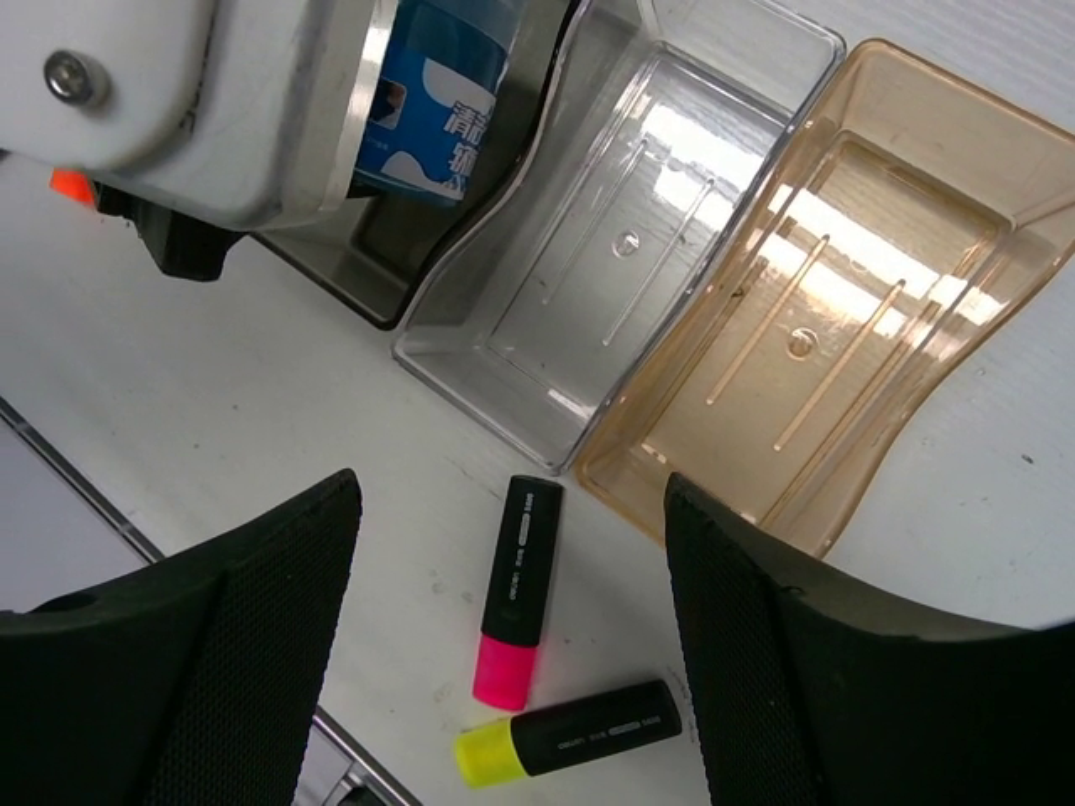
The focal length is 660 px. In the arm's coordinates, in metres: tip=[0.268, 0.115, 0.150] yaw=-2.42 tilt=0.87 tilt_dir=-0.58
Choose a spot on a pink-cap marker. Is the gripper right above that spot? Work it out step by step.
Pink-cap marker: at (516, 596)
Spot straight below the gripper: (588, 448)
Offset right in the picture ≈ -0.044 m
Offset up in the picture ≈ -0.073 m
Picture right, in the arm's axes = (cos(yaw), sin(yaw)) = (cos(-2.42), sin(-2.42)) = (-0.751, -0.661)
Picture up, in the arm's axes = (-sin(yaw), cos(yaw)) = (0.661, -0.751)
Move = offset right × picture right + offset up × picture up = -0.044 × (-0.751, -0.661) + (-0.073) × (0.661, -0.751) = (-0.015, 0.084) m
New position = tip + move = (0.268, 0.115) + (-0.015, 0.084) = (0.253, 0.199) m
Length of the move = √((-0.015)² + 0.084²) = 0.085 m
Lined up (within 0.02 m)? 0.085 ≥ 0.02, so no
